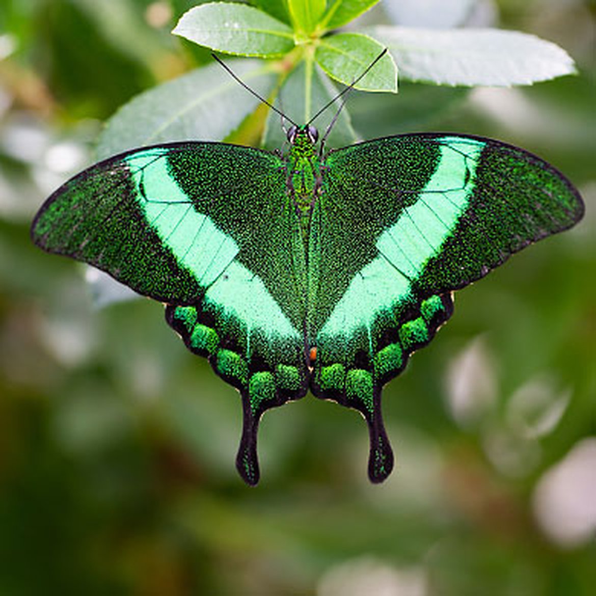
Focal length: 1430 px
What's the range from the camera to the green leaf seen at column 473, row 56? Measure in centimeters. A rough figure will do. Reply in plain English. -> Measured from the camera, the green leaf seen at column 473, row 56 is 25 centimeters away.
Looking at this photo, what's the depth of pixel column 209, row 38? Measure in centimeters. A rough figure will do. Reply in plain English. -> In camera coordinates, pixel column 209, row 38 has a depth of 23 centimeters.
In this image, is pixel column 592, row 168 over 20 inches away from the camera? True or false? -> false
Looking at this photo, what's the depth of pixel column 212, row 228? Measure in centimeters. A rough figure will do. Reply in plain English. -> Measured from the camera, pixel column 212, row 228 is 25 centimeters away.
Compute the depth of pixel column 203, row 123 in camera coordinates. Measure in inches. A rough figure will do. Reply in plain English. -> Measured from the camera, pixel column 203, row 123 is 10 inches away.
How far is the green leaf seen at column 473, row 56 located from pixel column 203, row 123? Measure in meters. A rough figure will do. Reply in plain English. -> The 3D distance between the green leaf seen at column 473, row 56 and pixel column 203, row 123 comes to 0.05 meters.
